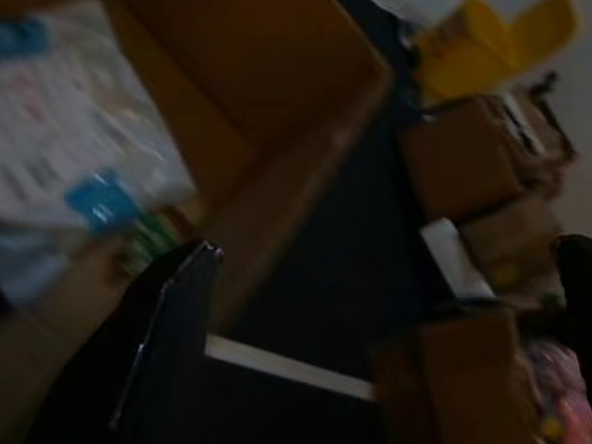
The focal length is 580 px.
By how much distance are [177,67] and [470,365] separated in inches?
25.65

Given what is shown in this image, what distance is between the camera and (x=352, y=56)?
0.45 metres

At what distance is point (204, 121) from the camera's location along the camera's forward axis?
0.47 m

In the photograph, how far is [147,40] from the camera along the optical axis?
46.5 cm

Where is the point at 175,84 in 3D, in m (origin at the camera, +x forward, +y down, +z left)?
(0.467, -0.111, 0.095)

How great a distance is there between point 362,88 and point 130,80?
0.567 feet

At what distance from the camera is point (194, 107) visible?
1.542 ft

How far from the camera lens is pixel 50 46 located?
34.5cm

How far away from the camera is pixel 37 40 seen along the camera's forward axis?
1.113ft

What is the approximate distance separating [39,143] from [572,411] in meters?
0.81

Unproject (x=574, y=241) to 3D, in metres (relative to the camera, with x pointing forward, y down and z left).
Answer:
(0.105, 0.004, -0.052)

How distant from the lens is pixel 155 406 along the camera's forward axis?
76 mm

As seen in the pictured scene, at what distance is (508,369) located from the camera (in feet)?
2.81

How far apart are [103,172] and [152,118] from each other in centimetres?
6.8

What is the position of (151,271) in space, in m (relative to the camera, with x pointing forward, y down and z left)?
(0.093, 0.008, 0.022)

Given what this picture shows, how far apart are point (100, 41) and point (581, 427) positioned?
81.3 centimetres

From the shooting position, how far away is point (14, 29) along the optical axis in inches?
13.08

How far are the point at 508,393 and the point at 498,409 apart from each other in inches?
1.16
